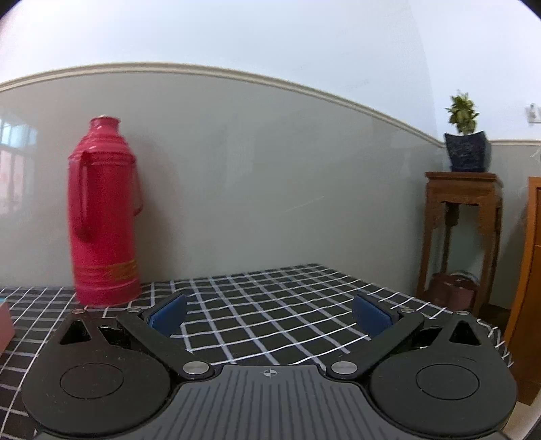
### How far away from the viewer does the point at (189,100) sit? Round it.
That's 56 cm.

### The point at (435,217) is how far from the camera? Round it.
The point at (435,217) sits about 85 cm away.

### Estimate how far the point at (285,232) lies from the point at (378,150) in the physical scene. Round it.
The distance is about 51 cm.

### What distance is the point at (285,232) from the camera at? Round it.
Approximately 72 cm.

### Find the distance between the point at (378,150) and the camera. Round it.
Roughly 87 cm from the viewpoint.

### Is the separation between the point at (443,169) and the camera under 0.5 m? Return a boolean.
false

